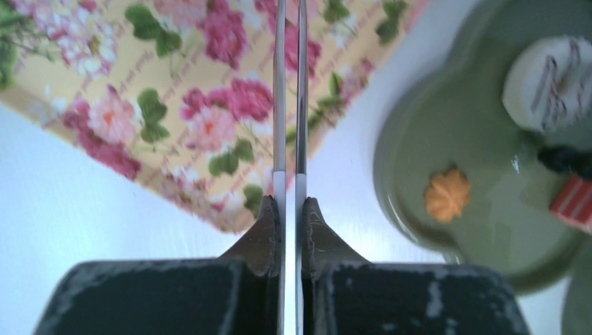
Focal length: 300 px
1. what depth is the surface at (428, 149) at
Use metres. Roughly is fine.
Roughly 0.24 metres.
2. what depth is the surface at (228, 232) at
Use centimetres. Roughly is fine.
Roughly 22 centimetres.
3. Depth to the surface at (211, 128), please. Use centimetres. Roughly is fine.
Roughly 21 centimetres.
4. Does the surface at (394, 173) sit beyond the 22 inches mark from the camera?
No.
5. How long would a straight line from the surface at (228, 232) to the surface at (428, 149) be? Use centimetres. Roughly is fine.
Roughly 17 centimetres.
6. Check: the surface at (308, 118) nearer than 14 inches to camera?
Yes.
